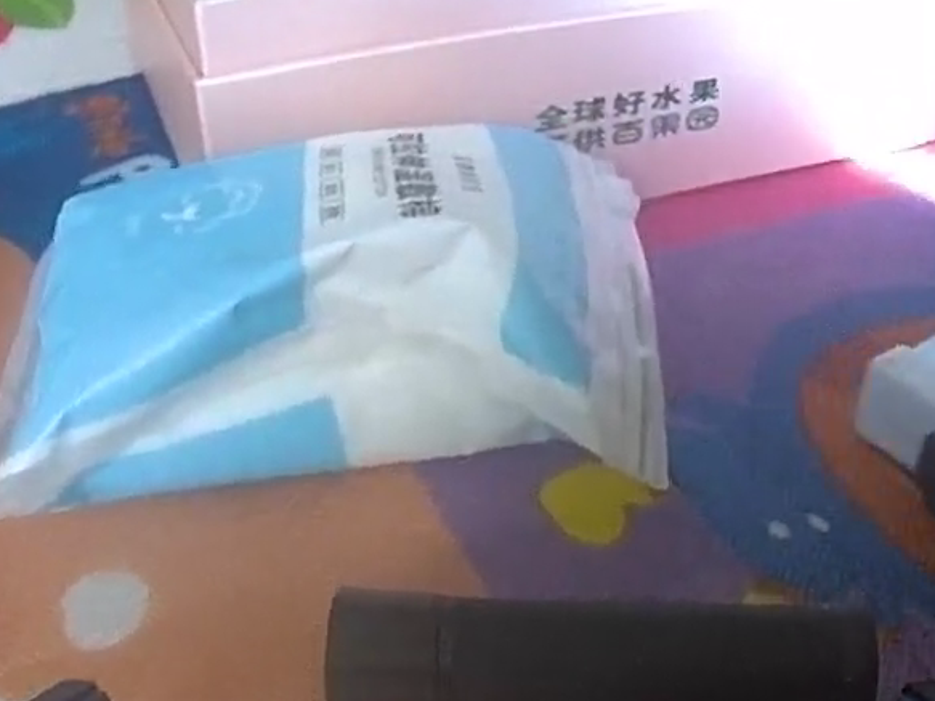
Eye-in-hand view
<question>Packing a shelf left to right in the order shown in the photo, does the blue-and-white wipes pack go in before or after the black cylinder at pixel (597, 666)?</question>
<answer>before</answer>
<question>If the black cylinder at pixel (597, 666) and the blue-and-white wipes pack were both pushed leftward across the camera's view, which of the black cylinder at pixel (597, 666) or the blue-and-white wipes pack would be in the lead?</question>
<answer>the blue-and-white wipes pack</answer>
